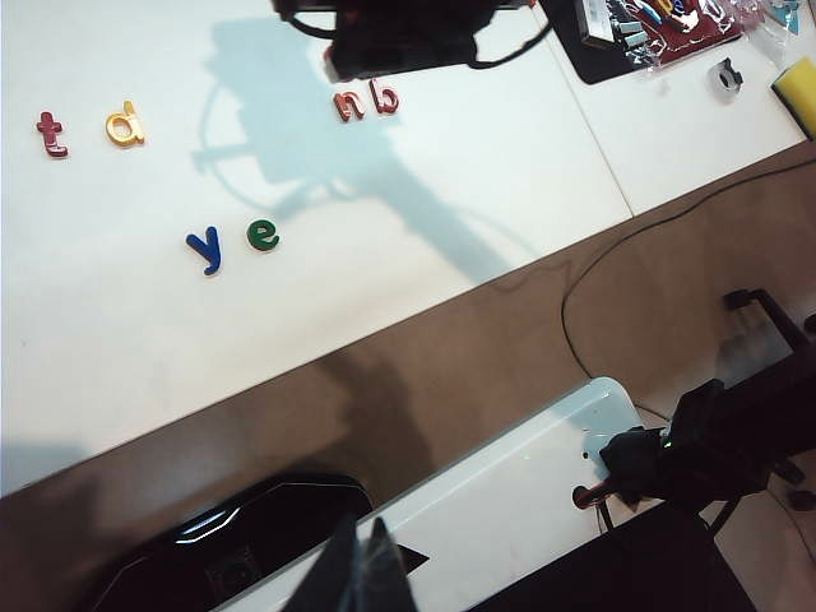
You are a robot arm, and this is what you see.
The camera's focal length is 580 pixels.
Input: If this image were projected onto a thin screen and watched from in front of the screen, would the red letter @ [49, 128] appear to the left or right of the blue letter @ [208, 249]?
Output: left
Input: To line the blue letter @ [208, 249] up vertically with the red letter @ [49, 128] in the picture, must the blue letter @ [208, 249] slide to the left?
Output: yes
